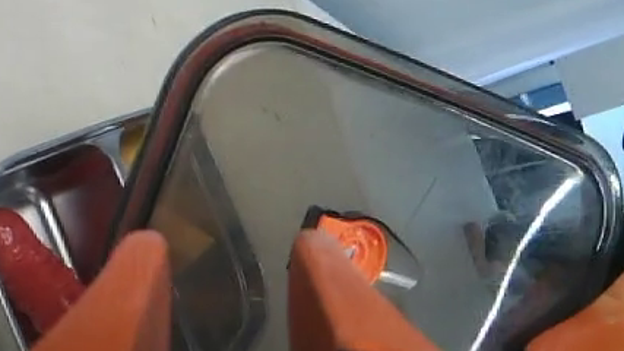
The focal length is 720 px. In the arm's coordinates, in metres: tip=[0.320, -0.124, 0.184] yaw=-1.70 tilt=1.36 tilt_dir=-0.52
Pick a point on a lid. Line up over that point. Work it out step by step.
Lid: at (443, 158)
Spot straight below the gripper: below the image
Gap right in the image: about 0.096 m
Gap up in the image: about 0.085 m
Image right, in the arm's axes = (cos(yaw), sin(yaw)) = (cos(-1.70), sin(-1.70)) = (-0.129, -0.992)
Image up, in the arm's axes = (-sin(yaw), cos(yaw)) = (0.992, -0.129)
Move = gap right * image right + gap up * image up = 0.096 * (-0.129, -0.992) + 0.085 * (0.992, -0.129) = (0.072, -0.106) m
Target = tip + move = (0.320, -0.124) + (0.072, -0.106) = (0.392, -0.230) m
Length of the move = sqrt(0.072^2 + (-0.106)^2) = 0.128 m
Lined up already (within 0.02 m)? 0.128 >= 0.02, so no
